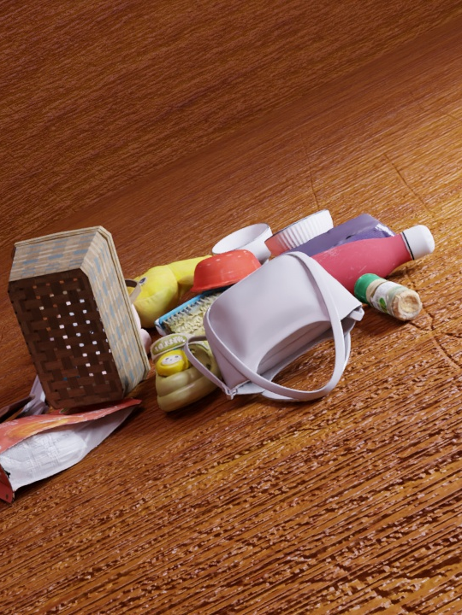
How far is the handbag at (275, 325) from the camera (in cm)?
97.0
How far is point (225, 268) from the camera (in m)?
1.252
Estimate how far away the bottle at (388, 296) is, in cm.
100.1
